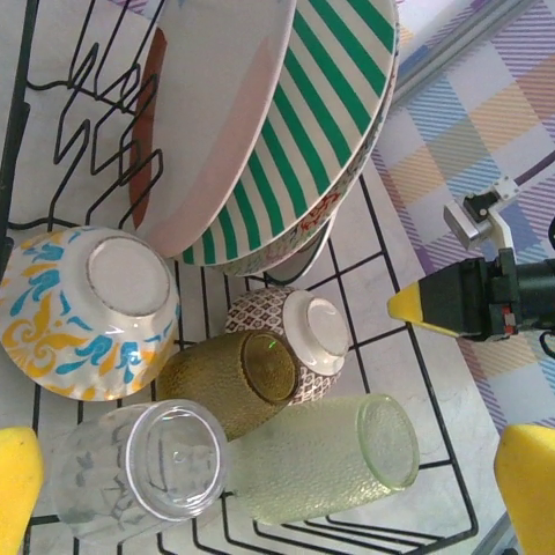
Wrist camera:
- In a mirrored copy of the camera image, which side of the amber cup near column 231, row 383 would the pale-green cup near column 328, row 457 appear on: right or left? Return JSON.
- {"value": "left"}
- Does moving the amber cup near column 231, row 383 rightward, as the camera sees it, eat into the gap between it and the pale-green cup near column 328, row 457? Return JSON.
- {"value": "yes"}
